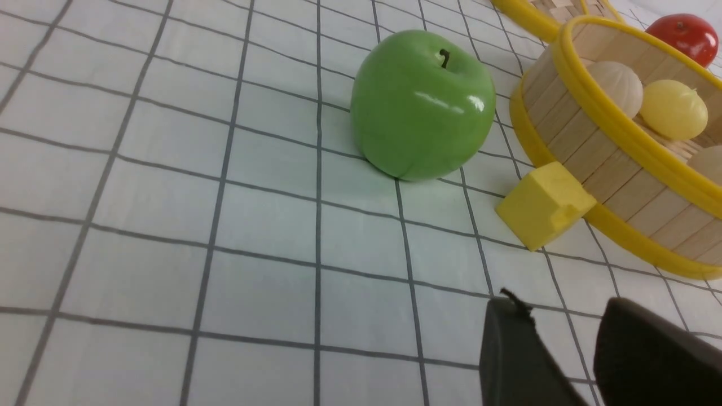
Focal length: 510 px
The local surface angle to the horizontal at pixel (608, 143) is 80 deg.
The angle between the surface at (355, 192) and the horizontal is 0 deg.
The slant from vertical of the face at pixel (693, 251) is 3 deg.
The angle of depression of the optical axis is 43 deg.
